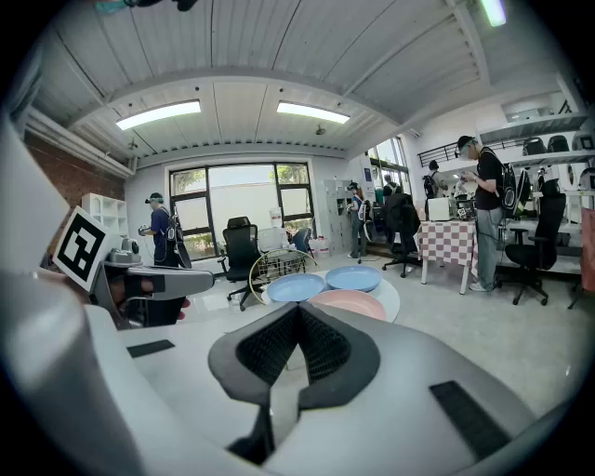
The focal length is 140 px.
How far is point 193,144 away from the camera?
214.6cm

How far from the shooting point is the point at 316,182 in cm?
349.6

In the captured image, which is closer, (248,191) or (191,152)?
(191,152)

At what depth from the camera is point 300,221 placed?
12.189 ft

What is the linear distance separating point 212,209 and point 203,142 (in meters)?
1.456

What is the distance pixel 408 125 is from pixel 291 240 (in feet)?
11.616

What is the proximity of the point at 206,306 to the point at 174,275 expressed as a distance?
2038 millimetres

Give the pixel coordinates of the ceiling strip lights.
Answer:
[158,113]

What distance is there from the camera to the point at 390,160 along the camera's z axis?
4.754m

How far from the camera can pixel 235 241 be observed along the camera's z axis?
1.907 metres

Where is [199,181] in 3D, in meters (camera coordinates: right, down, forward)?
(-2.306, -1.207, 2.734)

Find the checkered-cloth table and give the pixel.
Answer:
[447, 244]

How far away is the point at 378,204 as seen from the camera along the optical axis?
4.127 metres

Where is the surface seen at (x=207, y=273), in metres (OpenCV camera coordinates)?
(-0.113, 0.048, 0.152)

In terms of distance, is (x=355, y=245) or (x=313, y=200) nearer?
(x=355, y=245)

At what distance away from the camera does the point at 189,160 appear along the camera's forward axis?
2294 millimetres

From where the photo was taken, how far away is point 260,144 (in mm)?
2786

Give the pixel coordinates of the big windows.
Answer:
(236,195)

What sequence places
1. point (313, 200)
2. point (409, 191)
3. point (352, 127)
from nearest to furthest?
point (352, 127)
point (313, 200)
point (409, 191)

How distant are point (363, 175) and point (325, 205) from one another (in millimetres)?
2019
